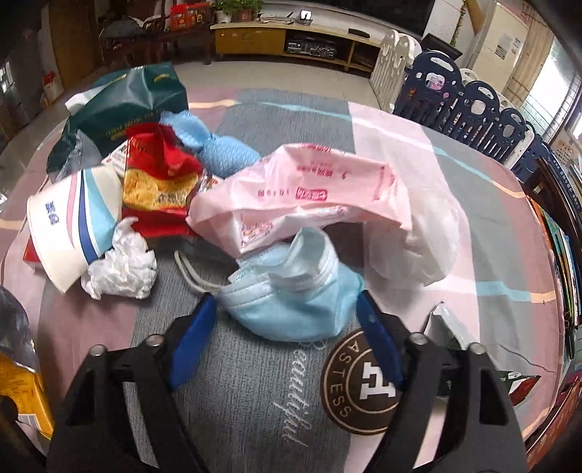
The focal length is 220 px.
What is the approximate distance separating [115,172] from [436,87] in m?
1.49

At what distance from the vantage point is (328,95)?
1291mm

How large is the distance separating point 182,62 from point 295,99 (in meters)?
2.31

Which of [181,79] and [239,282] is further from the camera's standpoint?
[181,79]

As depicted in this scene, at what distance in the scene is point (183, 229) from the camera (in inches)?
5.05

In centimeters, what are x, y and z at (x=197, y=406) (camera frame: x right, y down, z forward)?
(-5.5, 10.3, 9.7)

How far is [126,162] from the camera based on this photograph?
11.3cm

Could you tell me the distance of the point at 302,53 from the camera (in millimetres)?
1465

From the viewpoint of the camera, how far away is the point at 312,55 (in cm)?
147.8

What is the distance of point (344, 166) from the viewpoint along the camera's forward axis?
130 mm

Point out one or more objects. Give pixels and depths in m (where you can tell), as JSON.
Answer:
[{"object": "white paper cup", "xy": [73, 222]}, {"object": "light blue face mask", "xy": [291, 302], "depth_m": 0.107}, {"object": "pink plastic bag", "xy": [309, 189], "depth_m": 0.128}, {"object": "green wrapper", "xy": [451, 328], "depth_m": 0.124}, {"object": "crumpled white tissue", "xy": [124, 266], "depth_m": 0.110}, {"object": "red snack wrapper", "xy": [160, 182], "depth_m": 0.130}]

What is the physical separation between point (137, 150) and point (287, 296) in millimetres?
135

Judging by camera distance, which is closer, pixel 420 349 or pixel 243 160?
pixel 420 349

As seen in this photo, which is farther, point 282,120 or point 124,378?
point 282,120

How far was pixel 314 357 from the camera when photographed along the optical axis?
12.3cm

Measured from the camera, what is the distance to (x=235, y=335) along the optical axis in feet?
0.41

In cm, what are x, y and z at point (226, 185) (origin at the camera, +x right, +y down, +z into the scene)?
(-3.3, -2.6, 11.2)

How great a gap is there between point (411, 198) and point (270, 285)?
0.10 meters
